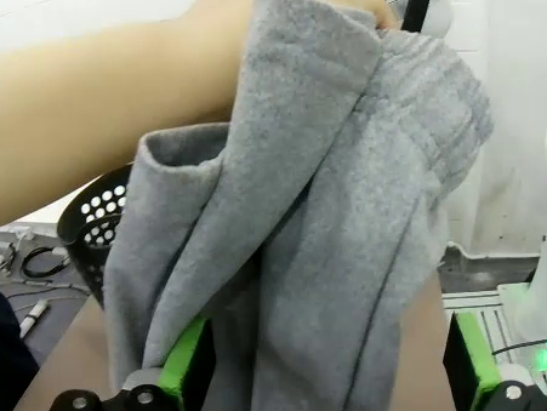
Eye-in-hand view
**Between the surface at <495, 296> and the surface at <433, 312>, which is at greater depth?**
The surface at <495, 296>.

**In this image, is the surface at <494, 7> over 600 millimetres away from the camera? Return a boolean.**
True

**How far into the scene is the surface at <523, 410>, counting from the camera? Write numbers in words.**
Seventy-nine millimetres.

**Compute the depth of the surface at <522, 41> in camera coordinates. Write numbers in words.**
One thousand four hundred sixty-nine millimetres.

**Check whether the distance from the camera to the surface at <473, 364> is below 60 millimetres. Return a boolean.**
False

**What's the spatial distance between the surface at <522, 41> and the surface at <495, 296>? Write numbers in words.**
One thousand one hundred eighty-five millimetres.

